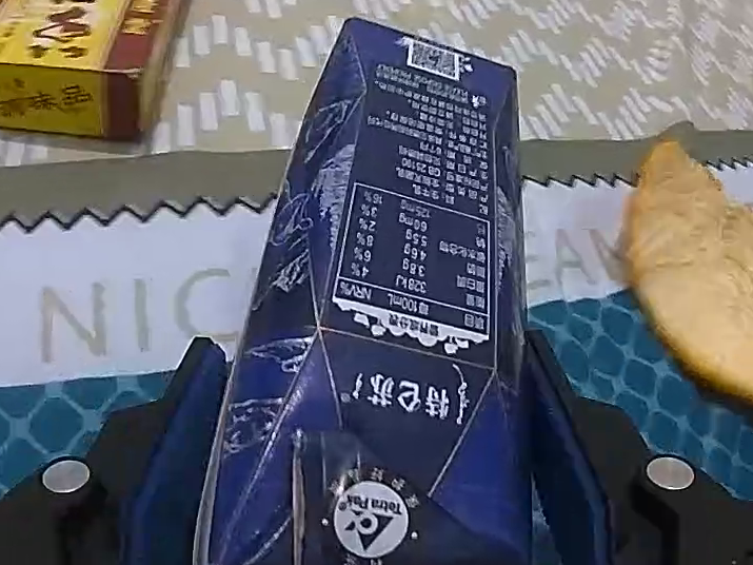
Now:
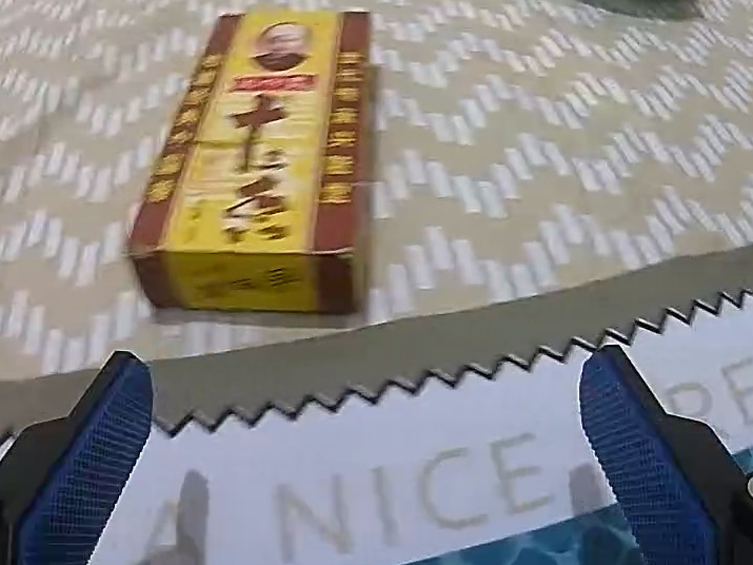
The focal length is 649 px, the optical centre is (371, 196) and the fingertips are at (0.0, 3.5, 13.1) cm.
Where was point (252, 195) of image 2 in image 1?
[60, 21]
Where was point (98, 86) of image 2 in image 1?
out of view
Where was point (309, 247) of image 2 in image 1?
[101, 65]
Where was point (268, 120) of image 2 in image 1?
out of view
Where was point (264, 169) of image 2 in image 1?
[77, 2]
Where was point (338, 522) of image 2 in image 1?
[96, 326]
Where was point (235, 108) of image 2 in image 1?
out of view
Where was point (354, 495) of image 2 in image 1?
[114, 303]
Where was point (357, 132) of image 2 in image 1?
out of view
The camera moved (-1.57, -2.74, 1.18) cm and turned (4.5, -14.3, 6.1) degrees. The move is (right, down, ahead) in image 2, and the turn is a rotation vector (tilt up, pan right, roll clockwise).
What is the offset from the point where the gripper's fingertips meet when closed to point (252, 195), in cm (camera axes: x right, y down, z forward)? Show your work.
Match in image 1: (60, 21)
Lens distortion: too large to triangulate
Depth by eye ≈ 16.7 cm
Right of the camera = (x - centre x) × depth / focal length = (252 - 371) × 16.7 / 649 = -3.1 cm
Down from the camera = (y - centre y) × depth / focal length = (195 - 196) × 16.7 / 649 = 0.0 cm
Offset = (right, down, depth) - fingertips = (-3.1, 0.0, 16.7) - (0.0, 3.5, 13.1) = (-3.1, -3.5, 3.6) cm
Would the fingertips close on that exact spot? no
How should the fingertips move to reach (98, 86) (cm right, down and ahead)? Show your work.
Match in image 1: out of view, so can't triangulate
Depth by eye ≈ 24.6 cm
Right of the camera ≈ -11.1 cm
Down from the camera ≈ -4.5 cm
Offset = (right, down, depth) - fingertips = (-11.1, -4.5, 24.6) - (0.0, 3.5, 13.1) = (-11.1, -8.0, 11.5) cm
Would the fingertips close on that exact spot? no
